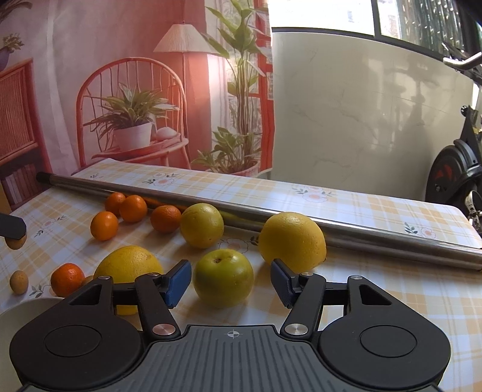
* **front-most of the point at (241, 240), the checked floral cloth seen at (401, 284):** checked floral cloth seen at (401, 284)
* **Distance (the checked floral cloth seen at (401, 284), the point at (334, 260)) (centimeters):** 7.9
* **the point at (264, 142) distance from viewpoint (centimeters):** 109.5
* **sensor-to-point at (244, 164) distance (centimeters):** 106.5
